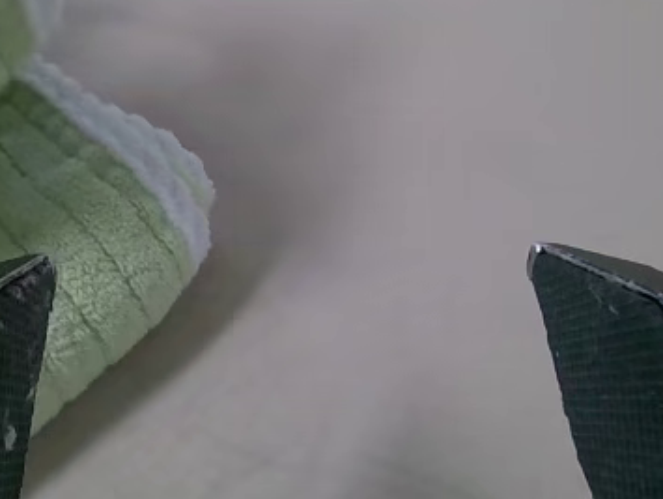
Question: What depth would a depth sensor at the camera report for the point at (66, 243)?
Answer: Its depth is about 15.7 cm.

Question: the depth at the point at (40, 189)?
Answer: 16.2 cm or so.

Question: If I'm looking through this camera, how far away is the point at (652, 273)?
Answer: Its depth is about 8.8 cm.

